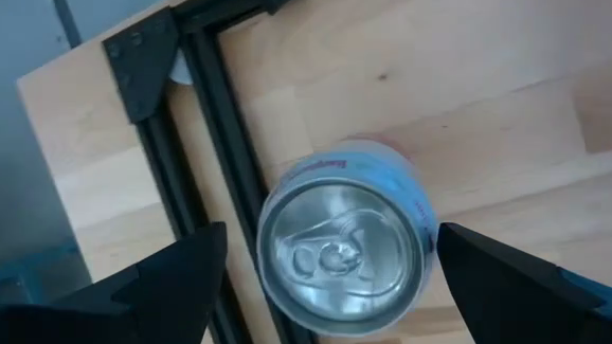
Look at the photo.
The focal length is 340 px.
From fingertips to the can, what's the distance? (Unit: cm) Answer in JSON. -> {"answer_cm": 0.6}
